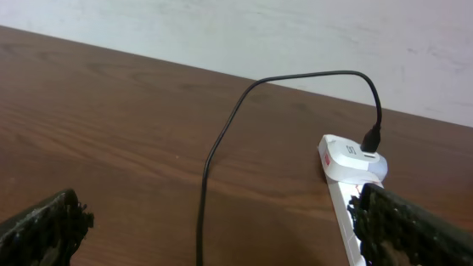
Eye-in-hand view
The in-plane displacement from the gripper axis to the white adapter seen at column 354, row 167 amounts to 16.4cm right and 12.2cm down.
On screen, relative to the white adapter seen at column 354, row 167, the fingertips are lower.
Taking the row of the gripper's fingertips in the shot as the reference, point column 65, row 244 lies below it.
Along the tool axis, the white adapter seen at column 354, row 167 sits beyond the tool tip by 19.4cm.
